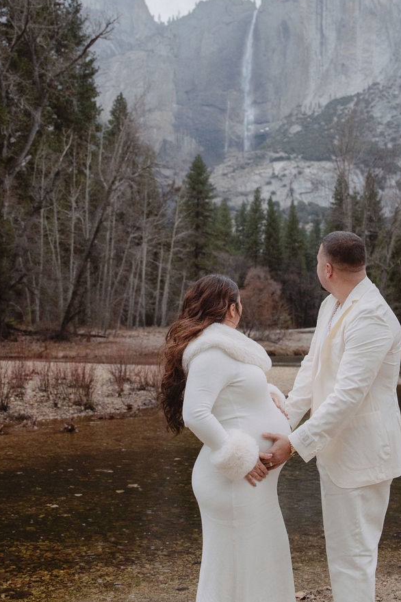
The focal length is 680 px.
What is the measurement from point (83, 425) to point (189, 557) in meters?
6.54

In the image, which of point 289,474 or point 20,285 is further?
point 20,285

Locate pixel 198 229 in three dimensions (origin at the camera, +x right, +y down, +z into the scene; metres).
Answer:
(-0.17, -5.27, 49.73)

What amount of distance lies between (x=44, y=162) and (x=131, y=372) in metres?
16.4

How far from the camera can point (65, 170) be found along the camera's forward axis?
31498 millimetres

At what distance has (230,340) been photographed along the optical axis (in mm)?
2918

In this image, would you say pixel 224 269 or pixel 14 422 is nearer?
pixel 14 422

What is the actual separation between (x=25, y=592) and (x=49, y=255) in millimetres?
34061

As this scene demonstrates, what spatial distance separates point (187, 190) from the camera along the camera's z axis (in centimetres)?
5058

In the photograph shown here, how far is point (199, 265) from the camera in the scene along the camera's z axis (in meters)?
49.3

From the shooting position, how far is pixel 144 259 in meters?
40.0

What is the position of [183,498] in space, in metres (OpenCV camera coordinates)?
(-0.18, 2.15, 7.74)

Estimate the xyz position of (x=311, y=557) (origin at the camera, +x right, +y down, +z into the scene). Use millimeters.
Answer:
(932, 2130, 5891)

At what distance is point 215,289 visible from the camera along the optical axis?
3089 mm

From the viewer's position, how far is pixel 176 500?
300 inches

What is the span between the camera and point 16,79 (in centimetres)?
2307

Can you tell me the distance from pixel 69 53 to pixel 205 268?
2204cm

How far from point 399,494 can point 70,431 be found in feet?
17.7

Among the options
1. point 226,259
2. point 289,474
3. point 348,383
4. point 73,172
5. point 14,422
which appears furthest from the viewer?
point 226,259

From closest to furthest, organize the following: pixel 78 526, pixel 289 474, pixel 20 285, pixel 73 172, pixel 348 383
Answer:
pixel 348 383
pixel 78 526
pixel 289 474
pixel 20 285
pixel 73 172

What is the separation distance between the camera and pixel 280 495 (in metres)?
8.11

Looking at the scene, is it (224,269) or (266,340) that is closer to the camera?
(266,340)

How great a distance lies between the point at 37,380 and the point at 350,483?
12436 mm
